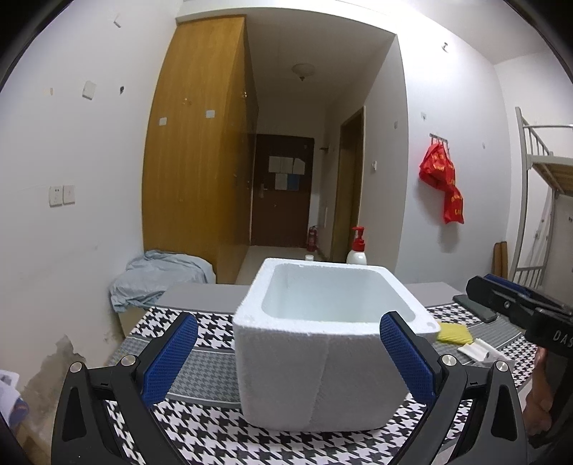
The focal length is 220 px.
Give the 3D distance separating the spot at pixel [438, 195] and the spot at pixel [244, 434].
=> 5.8 ft
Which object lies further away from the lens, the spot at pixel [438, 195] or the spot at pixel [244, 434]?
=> The spot at pixel [438, 195]
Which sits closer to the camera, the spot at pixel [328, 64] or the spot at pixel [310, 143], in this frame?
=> The spot at pixel [328, 64]
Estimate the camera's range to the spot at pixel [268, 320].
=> 0.5 ft
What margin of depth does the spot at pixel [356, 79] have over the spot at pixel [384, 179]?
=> 1.2 ft
